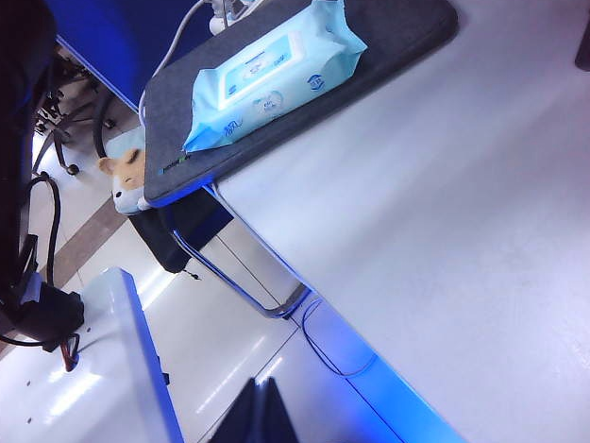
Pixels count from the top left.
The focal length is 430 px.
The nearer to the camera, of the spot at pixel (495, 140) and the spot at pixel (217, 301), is the spot at pixel (495, 140).
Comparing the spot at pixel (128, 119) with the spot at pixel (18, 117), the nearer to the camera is the spot at pixel (18, 117).
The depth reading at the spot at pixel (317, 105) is 47.4 cm.
